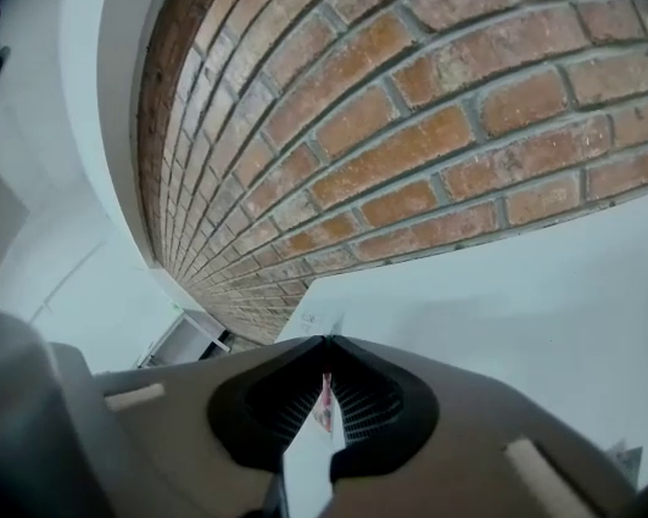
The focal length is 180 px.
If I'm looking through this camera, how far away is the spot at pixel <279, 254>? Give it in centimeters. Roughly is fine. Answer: 44 centimeters
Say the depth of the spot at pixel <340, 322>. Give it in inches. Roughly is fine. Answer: 11 inches
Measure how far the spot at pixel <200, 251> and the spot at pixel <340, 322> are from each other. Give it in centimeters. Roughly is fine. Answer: 74 centimeters
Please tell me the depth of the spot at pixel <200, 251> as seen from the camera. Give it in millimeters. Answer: 726 millimeters
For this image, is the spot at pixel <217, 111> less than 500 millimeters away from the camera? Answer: yes
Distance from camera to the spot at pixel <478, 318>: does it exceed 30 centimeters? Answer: no
